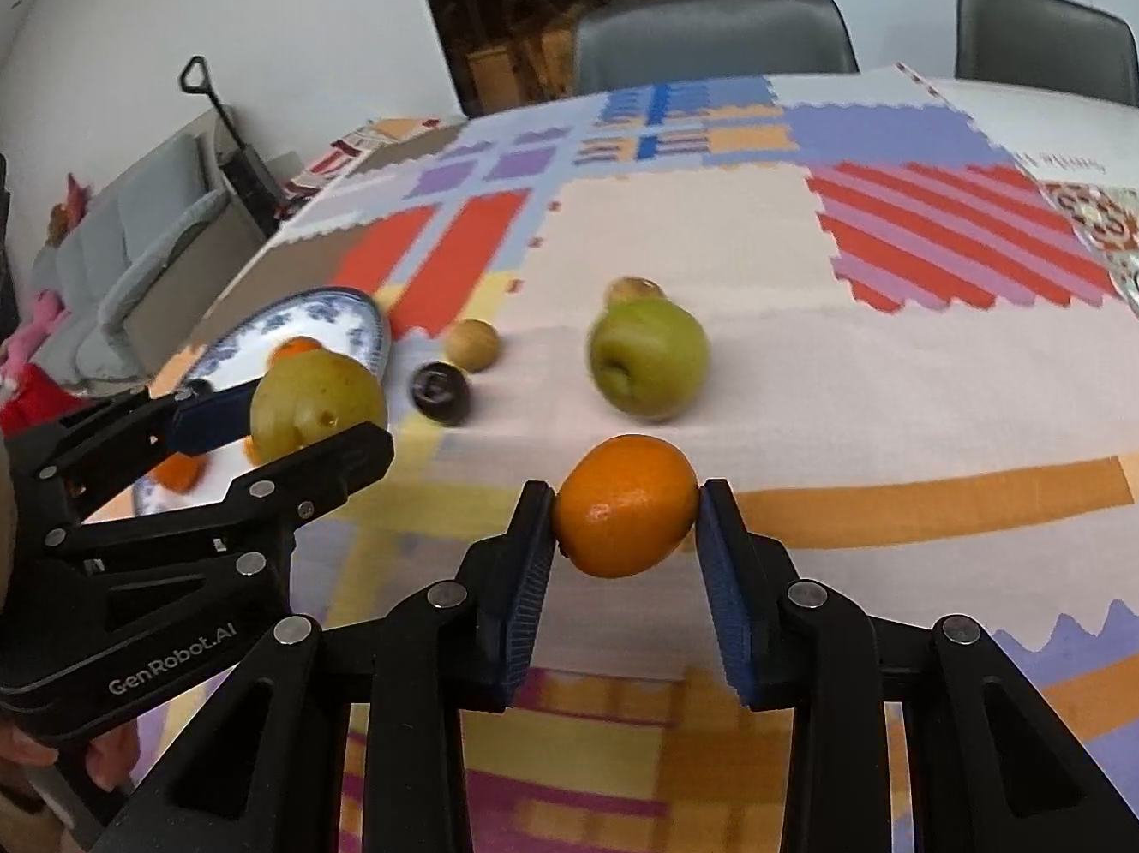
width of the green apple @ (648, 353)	4.6 centimetres
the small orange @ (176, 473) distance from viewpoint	22.0 centimetres
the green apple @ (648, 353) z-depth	19.3 centimetres
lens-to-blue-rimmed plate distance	31.3 centimetres
